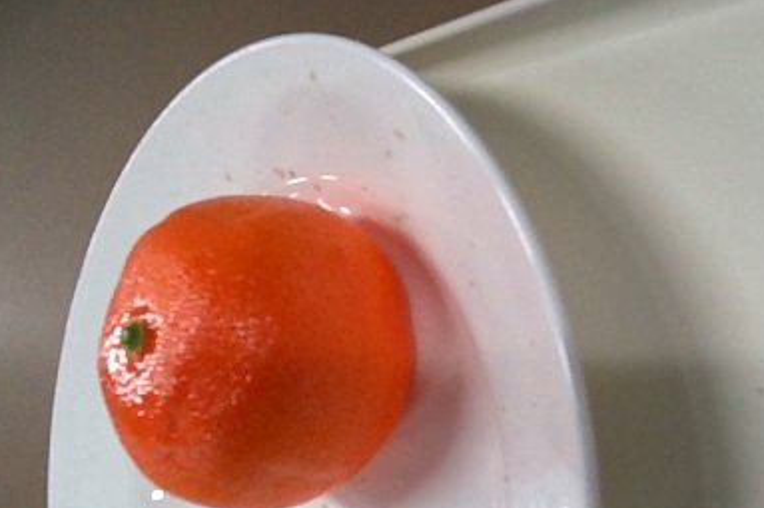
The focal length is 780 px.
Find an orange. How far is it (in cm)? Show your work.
Pixel: (256, 347)
Edge pixels: (104, 328), (409, 379)
Apparent size = sqrt((409 - 104)^2 + (379 - 328)^2) = 309 px
Physical size: about 6.7 cm
Distance from the camera = focal length * physical size / apparent size = 780 * 6.7 / 309 = 16.9 cm
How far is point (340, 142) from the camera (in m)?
0.188
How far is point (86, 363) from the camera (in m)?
0.264
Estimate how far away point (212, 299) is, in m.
0.155
